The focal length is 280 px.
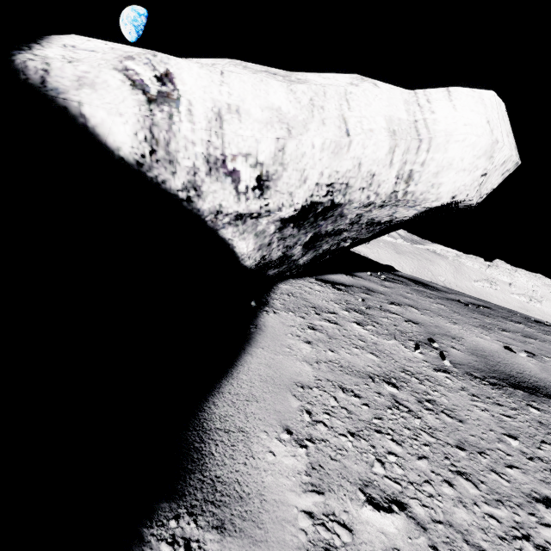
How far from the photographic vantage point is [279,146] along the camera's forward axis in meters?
2.08

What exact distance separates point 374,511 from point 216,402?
812 mm

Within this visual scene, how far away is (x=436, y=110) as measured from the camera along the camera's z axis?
2.36 metres

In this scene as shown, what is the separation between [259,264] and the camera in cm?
291

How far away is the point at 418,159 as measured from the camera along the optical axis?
2.37 meters

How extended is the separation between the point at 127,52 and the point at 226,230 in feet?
4.67

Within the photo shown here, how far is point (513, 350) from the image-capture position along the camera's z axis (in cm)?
273

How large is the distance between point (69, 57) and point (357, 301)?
129 inches

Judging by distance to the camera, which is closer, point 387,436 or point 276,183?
point 387,436

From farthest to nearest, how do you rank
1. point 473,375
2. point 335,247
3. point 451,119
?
point 335,247
point 451,119
point 473,375

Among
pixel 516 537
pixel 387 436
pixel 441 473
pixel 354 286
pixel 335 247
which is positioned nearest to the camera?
pixel 516 537

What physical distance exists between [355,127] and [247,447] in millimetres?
2321

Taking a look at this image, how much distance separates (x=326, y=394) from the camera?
1597 mm

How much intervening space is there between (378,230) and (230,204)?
1781 millimetres

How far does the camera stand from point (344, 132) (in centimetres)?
219

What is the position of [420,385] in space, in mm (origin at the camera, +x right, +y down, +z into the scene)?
(980, 741, 1860)

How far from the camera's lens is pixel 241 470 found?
1090mm

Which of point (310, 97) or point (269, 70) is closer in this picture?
point (310, 97)

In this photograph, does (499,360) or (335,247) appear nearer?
(499,360)

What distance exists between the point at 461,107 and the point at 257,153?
1.83 meters

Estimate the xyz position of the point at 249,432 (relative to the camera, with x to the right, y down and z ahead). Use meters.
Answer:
(-0.12, 0.72, 1.26)

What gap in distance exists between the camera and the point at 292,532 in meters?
0.91

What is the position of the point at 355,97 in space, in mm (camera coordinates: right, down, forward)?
(681, -1505, 2332)
